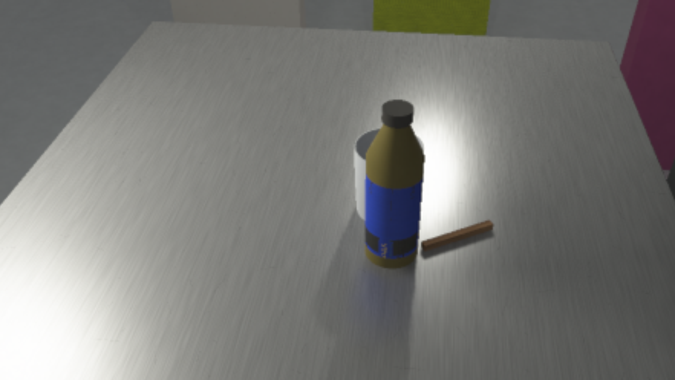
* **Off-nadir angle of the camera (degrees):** 52°
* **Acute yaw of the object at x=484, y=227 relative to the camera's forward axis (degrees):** 68°
